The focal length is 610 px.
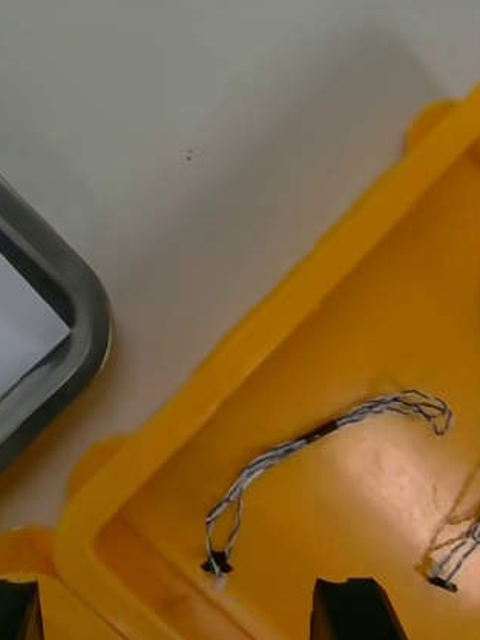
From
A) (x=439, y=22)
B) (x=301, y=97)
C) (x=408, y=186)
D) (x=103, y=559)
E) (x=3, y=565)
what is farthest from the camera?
(x=439, y=22)

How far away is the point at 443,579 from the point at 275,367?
0.15 meters

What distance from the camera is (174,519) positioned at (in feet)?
1.00

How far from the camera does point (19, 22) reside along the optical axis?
271mm

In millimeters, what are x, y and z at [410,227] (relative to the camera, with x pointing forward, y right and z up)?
(331, 90, 49)

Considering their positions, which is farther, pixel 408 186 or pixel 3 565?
pixel 3 565

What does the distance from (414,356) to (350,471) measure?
7.0 cm

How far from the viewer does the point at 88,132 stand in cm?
28.3

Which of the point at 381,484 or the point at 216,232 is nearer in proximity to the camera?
the point at 216,232

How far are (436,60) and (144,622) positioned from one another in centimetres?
31.1

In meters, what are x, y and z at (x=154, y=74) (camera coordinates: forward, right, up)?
(0.290, -0.042, 0.120)

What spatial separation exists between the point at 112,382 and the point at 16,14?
7.12 inches

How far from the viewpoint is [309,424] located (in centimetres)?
32.1

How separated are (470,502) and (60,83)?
1.015ft

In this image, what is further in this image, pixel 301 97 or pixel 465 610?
pixel 465 610

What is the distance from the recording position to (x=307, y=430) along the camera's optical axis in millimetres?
321

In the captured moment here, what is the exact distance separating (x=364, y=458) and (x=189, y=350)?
11.1cm

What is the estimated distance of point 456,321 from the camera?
34.2cm

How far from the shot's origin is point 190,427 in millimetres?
237

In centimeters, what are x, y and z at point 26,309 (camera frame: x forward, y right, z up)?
(27.6, -10.0, 0.5)

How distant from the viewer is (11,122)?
0.894 feet

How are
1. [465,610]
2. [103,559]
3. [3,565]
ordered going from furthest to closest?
1. [465,610]
2. [3,565]
3. [103,559]

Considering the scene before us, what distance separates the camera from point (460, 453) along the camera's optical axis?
1.139 feet
